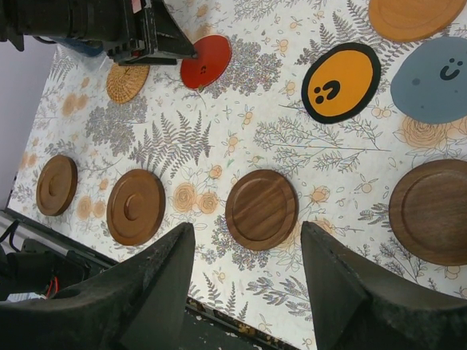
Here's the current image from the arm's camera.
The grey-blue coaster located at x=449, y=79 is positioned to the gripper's right.
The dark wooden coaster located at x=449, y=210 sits 21.7 cm from the gripper's fingertips.
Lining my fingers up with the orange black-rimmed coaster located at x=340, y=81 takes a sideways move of 9.7 cm to the right.
